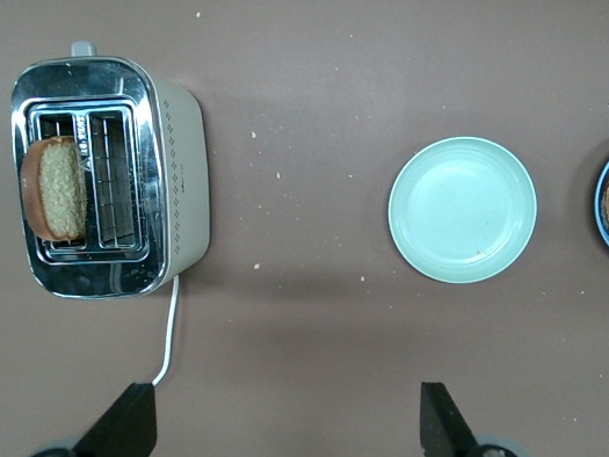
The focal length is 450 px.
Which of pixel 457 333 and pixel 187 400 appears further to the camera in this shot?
pixel 187 400

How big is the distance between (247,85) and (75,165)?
0.838 feet

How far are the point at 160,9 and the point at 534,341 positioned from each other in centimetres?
70.2

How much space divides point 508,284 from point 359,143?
0.960 feet

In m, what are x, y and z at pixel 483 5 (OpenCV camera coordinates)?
(0.238, -0.298, 0.583)

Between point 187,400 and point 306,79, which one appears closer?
point 306,79

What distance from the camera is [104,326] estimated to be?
678mm

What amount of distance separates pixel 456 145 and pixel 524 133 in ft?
0.326

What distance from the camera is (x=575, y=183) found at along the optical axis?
0.606 meters

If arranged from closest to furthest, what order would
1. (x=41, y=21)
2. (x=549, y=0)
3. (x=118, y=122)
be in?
(x=118, y=122)
(x=549, y=0)
(x=41, y=21)

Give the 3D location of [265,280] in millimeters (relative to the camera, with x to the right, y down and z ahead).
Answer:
(-56, 74, 652)

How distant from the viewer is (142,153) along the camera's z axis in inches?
17.82

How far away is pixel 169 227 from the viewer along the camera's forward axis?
1.564ft

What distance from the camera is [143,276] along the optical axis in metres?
0.473

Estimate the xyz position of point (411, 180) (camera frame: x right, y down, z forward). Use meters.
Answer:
(0.146, -0.066, 0.610)

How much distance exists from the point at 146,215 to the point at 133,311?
0.873 feet

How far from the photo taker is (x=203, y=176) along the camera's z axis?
0.601 meters

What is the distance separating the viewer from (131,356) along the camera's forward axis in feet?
2.236

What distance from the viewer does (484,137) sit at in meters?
0.606

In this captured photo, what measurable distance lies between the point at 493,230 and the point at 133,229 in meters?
0.461

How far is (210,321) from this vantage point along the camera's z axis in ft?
2.186

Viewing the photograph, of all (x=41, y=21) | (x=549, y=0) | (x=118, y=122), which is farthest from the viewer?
(x=41, y=21)
